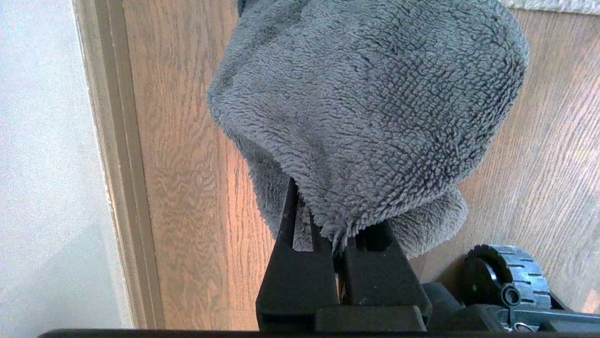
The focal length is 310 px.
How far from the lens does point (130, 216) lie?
0.46 m

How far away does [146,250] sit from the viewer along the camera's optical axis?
520mm

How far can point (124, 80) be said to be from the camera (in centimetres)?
41.6

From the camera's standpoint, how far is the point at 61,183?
0.34 meters

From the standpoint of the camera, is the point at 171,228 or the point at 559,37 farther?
the point at 171,228

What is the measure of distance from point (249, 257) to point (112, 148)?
28.6 centimetres

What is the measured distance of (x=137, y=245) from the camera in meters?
0.49

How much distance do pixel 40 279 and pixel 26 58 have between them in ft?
0.75

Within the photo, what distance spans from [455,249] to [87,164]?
590mm

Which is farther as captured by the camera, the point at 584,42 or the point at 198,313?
the point at 198,313

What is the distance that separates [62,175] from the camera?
34.1 centimetres

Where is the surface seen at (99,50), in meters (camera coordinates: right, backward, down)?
(-0.244, -0.369, -0.152)

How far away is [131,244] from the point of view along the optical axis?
1.552 ft

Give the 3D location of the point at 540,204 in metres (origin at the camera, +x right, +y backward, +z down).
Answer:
(0.407, -0.511, 0.049)

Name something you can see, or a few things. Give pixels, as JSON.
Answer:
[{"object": "cloth", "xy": [365, 108]}]

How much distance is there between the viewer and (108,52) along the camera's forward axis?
38.3cm

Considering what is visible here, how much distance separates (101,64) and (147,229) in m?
0.27

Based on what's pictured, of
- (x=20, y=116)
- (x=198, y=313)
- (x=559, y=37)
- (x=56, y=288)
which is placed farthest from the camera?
(x=198, y=313)
